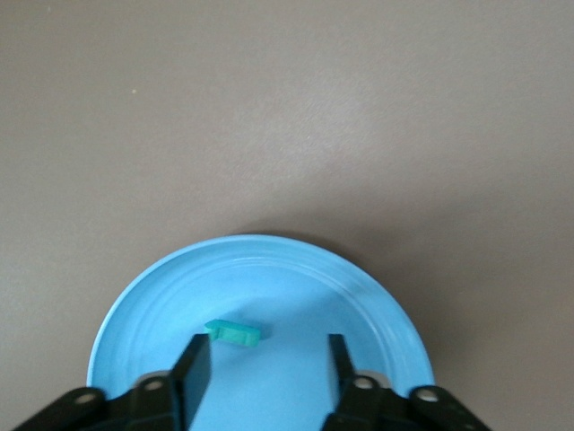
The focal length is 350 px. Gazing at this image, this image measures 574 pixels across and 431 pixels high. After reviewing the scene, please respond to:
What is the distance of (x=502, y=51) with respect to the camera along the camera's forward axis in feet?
0.622

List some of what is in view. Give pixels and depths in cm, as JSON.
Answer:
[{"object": "blue plate", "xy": [377, 301], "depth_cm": 18.6}]

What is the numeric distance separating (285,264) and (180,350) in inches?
3.40

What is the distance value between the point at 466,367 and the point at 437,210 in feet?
0.317

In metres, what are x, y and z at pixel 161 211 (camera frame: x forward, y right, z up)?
(0.213, -0.079, 0.005)

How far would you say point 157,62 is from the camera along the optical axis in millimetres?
206

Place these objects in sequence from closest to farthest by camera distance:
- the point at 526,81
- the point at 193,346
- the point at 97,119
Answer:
the point at 193,346 < the point at 526,81 < the point at 97,119

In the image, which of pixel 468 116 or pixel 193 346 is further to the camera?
pixel 468 116

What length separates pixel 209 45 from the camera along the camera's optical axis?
0.202m

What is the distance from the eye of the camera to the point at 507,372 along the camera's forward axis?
20.5 centimetres

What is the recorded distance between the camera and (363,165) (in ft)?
0.661

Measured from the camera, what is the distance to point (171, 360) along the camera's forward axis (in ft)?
0.696

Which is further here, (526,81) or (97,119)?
(97,119)

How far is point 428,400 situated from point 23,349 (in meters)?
0.255

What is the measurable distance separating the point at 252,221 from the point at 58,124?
135 millimetres

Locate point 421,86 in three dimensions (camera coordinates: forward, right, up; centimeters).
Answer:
(19.5, 7.5, 7.5)

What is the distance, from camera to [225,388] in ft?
0.690

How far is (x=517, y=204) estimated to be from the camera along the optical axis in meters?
0.197
